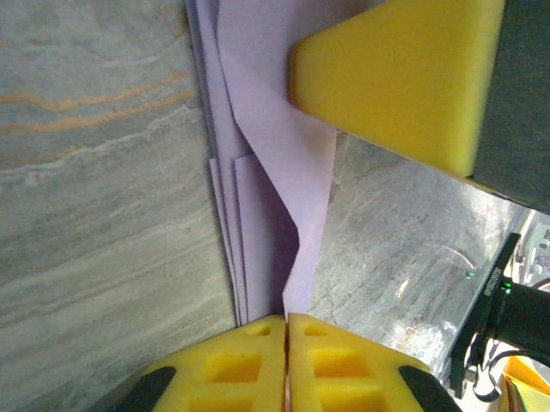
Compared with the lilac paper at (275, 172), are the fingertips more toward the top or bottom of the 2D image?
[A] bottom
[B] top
[A] bottom
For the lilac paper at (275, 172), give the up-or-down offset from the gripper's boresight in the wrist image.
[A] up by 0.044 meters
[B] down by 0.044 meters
[A] up by 0.044 meters
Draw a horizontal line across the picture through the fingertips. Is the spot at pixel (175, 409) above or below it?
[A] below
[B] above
[A] below
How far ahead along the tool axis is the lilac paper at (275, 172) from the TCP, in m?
0.007 meters
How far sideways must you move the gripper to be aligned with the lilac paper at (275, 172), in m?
left by 0.002 meters
